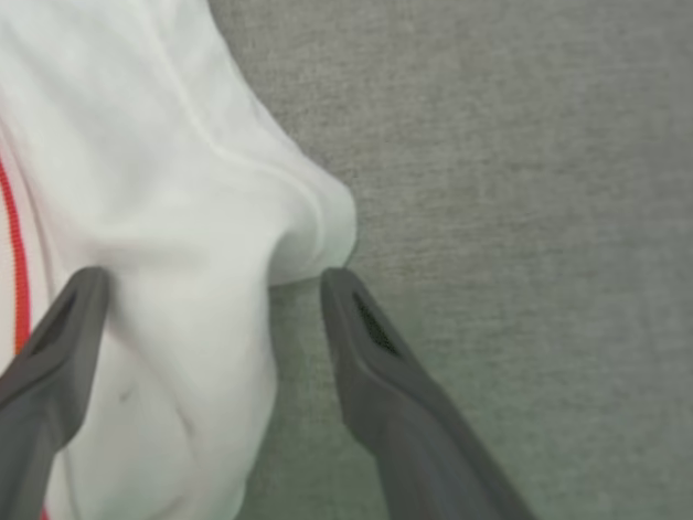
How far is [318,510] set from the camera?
0.120 meters

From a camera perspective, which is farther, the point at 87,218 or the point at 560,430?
the point at 560,430

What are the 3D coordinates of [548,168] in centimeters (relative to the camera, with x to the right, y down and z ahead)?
(4.6, -2.2, 14.2)

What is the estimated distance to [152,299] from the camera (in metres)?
0.097

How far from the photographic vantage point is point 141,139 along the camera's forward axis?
0.347 feet

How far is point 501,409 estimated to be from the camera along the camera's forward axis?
12.8cm

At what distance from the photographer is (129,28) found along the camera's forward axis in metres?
0.113

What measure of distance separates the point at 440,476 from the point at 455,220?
0.075 metres

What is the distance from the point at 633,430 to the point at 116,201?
11.7cm

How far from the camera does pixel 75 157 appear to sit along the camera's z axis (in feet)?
0.319

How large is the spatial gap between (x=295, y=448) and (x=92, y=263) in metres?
0.061

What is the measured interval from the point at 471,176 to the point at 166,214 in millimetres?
76

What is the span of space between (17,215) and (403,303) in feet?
0.290

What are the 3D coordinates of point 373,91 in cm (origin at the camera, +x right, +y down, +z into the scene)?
(0.6, -4.3, 14.3)

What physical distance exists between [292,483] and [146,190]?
72 millimetres

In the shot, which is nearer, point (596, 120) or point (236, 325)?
point (236, 325)

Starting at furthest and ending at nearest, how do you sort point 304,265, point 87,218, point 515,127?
point 515,127, point 304,265, point 87,218

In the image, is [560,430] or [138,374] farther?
[560,430]

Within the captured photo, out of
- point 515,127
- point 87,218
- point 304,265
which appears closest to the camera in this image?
point 87,218

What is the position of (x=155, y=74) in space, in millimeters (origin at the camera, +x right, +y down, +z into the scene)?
(-42, -42, 113)

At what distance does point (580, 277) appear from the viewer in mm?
136

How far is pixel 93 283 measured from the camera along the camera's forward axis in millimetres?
91

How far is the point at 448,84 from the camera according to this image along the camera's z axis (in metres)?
0.145
